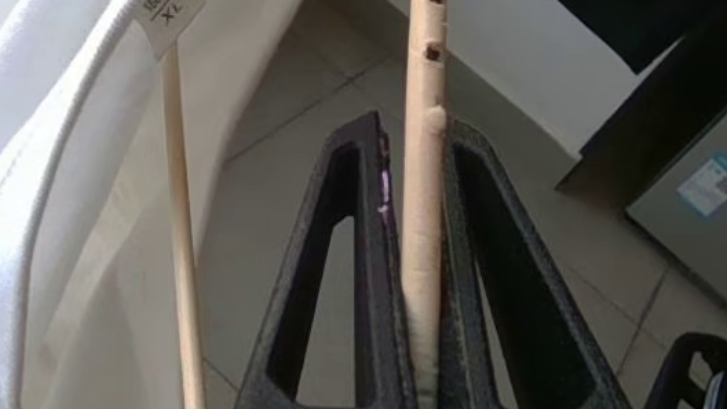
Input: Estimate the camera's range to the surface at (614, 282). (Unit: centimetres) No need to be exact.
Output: 144
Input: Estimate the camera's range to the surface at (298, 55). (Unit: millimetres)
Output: 1425
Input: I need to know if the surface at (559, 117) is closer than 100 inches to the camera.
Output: yes
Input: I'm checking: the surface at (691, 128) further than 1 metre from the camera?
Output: yes
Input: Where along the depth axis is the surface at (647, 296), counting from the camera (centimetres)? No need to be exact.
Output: 146
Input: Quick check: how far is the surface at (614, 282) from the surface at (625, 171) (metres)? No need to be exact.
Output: 0.21
